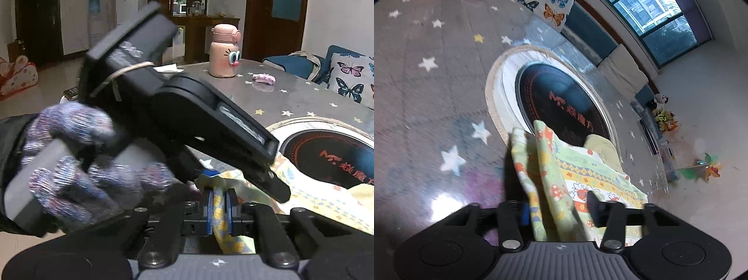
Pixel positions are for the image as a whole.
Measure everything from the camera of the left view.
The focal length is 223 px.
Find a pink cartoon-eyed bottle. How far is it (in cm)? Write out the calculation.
Position in the image: (224, 53)
Edge pixels: (210, 50), (240, 52)
Span in pixels = √((240 − 210)² + (52 − 50)²) = 30 px
Actual span ≈ 8.4 cm
Depth = focal length × actual span ÷ span in pixels = 223 × 8.4 ÷ 30 = 62.4 cm
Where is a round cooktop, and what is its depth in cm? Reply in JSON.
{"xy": [347, 163], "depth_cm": 32.2}
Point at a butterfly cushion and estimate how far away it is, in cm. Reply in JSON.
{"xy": [364, 80], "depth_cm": 133.1}
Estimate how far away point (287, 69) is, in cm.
145.2
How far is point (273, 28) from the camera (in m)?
2.450
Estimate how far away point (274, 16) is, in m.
2.438
